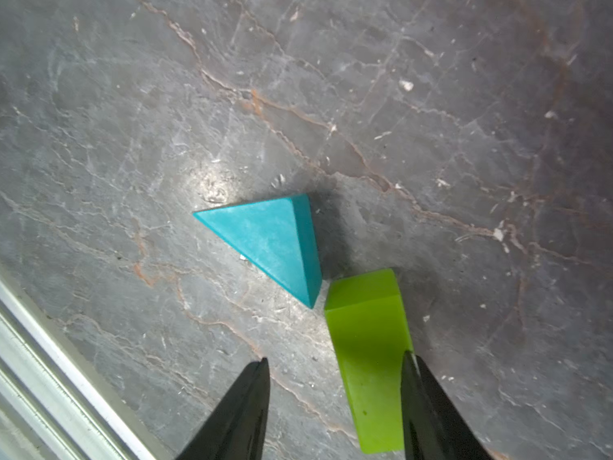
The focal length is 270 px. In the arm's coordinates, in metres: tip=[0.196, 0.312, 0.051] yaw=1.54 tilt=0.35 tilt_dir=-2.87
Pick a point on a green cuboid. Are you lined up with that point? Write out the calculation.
Green cuboid: at (368, 356)
Spot straight below the gripper: (342, 367)
Error right in the picture ≈ 0.010 m
Error up in the picture ≈ 0.005 m
Picture right, in the arm's axes = (cos(yaw), sin(yaw)) = (cos(1.54), sin(1.54)) = (0.031, 1.000)
Picture up, in the arm's axes = (-sin(yaw), cos(yaw)) = (-1.000, 0.031)
Move = error right · picture right + error up · picture up = 0.010 · (0.031, 1.000) + 0.005 · (-1.000, 0.031) = (-0.005, 0.010) m
Target = tip + move = (0.196, 0.312) + (-0.005, 0.010) = (0.191, 0.322) m
Distance to move = √((-0.005)² + 0.010²) = 0.011 m
Lined up (within 0.02 m)? 0.011 < 0.02, so yes
